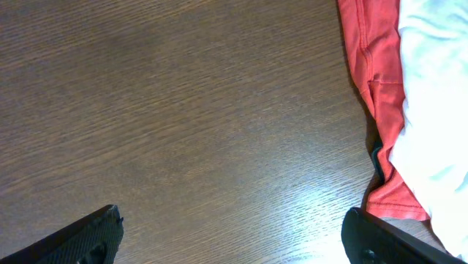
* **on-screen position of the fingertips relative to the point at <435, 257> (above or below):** above
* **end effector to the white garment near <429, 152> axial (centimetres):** 13.1
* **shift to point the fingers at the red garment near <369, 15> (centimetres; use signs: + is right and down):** (+13.0, -7.8)
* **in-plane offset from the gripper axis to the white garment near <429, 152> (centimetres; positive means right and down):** (+19.4, +4.4)
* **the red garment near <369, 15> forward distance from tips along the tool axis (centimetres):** 17.8
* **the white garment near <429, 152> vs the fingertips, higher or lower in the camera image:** higher
